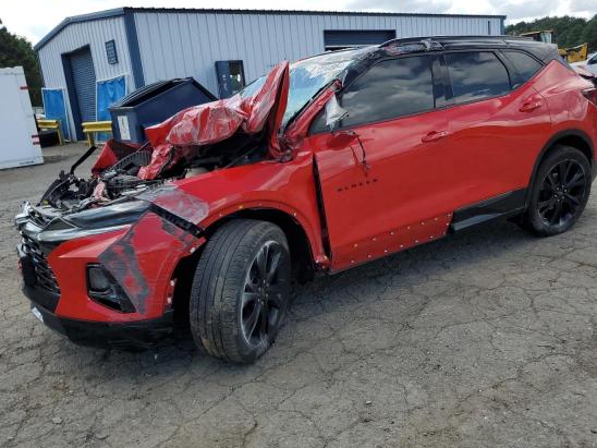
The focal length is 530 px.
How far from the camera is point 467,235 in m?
4.84

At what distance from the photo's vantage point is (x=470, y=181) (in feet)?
12.5

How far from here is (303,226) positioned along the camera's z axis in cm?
310

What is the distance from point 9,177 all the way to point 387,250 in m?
10.5

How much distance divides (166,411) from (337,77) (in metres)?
2.12

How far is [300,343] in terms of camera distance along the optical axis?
3.19 metres

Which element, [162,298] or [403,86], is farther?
[403,86]

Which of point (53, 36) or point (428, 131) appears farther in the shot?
point (53, 36)

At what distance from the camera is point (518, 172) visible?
4065mm

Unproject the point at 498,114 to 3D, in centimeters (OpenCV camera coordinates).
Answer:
(148, -80, 389)

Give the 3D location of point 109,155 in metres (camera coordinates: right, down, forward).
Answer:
(-1.50, -0.55, 4.28)

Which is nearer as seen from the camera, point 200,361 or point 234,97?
point 200,361

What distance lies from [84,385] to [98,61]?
47.3ft

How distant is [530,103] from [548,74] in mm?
435

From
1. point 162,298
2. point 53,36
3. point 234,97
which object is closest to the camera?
point 162,298

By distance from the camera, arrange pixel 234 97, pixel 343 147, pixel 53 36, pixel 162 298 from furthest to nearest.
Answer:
pixel 53 36 → pixel 234 97 → pixel 343 147 → pixel 162 298

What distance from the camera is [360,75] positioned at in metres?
3.33

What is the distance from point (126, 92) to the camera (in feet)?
45.2

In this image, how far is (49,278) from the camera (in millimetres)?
2846

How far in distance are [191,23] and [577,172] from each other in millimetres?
11799

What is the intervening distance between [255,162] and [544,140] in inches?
97.9

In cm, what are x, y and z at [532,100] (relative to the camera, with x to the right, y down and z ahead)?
(182, -96, 410)

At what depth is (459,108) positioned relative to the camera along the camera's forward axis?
3.73m
